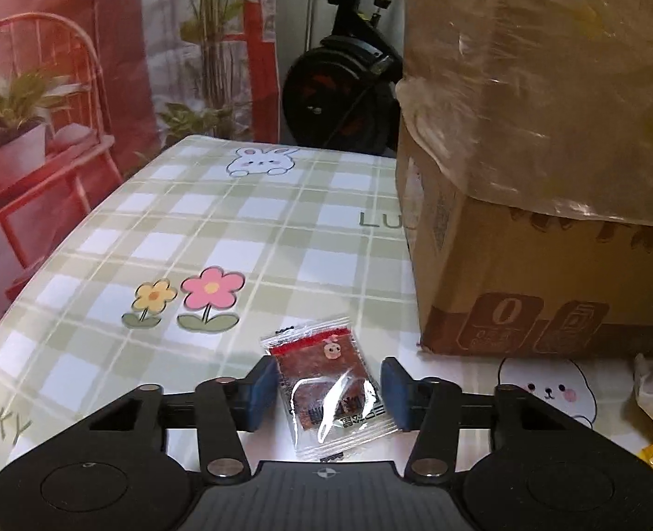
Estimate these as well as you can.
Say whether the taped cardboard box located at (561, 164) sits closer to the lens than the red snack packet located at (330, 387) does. yes
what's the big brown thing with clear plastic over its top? a cardboard box
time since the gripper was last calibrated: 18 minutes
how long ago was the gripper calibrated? 18 minutes ago
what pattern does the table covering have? it has a pale green and white check with little cartoon flowers and animals on it.
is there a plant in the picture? yes, there's a potted plant on the left, in the backdrop behind the table.
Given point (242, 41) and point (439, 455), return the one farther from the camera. point (242, 41)
